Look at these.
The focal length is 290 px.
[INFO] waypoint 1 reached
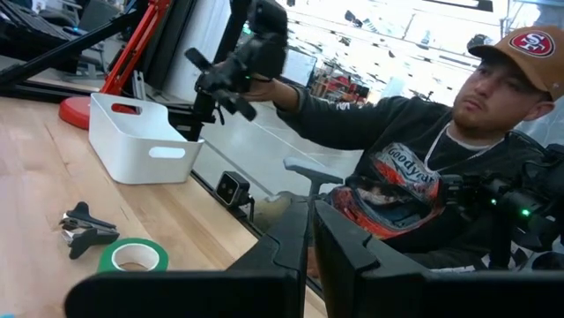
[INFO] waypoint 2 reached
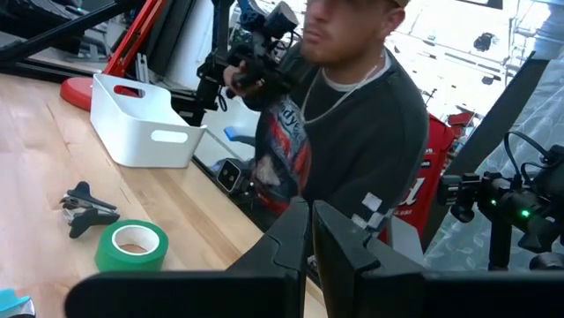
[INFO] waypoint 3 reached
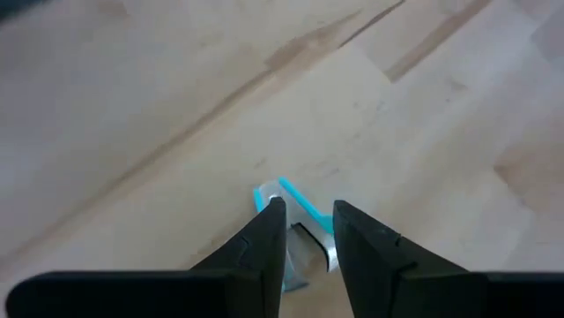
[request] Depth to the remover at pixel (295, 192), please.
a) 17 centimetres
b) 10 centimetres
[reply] a
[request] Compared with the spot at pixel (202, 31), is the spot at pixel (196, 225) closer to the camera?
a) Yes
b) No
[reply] a
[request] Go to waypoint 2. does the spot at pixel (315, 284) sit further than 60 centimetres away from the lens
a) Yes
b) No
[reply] b
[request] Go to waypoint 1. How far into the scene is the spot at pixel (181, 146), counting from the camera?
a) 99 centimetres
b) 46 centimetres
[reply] b
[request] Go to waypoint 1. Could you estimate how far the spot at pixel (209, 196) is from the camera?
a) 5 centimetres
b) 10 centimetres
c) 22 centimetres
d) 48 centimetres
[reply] d
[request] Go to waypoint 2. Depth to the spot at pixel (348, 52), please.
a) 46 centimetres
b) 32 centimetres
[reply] a
